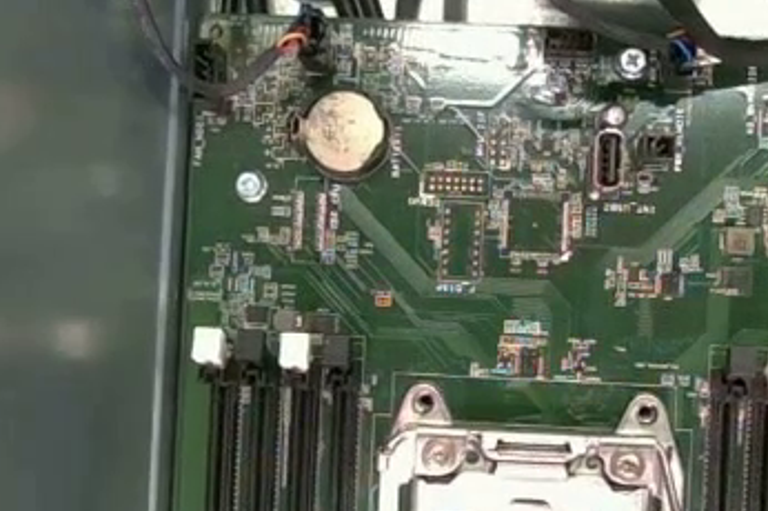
Q1. will need to grip the round silver coin battery, how wide is it
In centimetres, please.
A1. 2.1

Q2. how far the cpu cover @ x=529, y=469 from the round silver coin battery @ x=340, y=129
In centimetres, please.
A2. 9.6

